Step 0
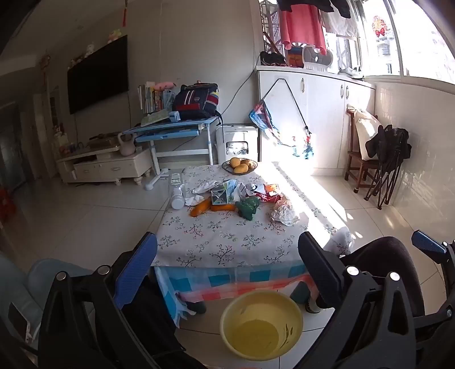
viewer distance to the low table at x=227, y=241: 15 inches
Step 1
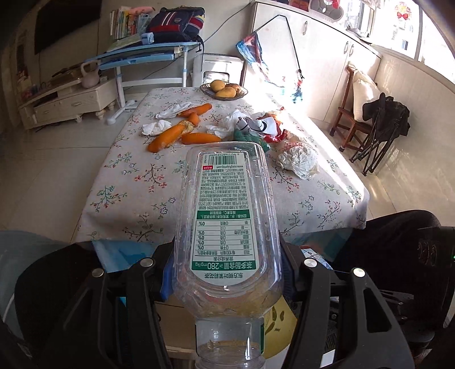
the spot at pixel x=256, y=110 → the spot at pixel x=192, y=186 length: 16 inches
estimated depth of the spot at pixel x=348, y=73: 38 inches
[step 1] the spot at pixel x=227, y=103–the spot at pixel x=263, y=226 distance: 18 inches
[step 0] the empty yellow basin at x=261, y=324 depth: 18 inches
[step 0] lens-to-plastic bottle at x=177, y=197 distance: 20 inches
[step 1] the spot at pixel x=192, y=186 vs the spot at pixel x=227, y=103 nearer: the spot at pixel x=192, y=186
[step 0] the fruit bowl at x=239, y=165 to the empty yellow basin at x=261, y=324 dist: 24 inches
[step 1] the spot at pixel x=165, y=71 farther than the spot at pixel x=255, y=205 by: 44 inches
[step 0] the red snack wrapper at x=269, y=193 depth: 19 inches
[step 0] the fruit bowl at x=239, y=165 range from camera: 28 inches
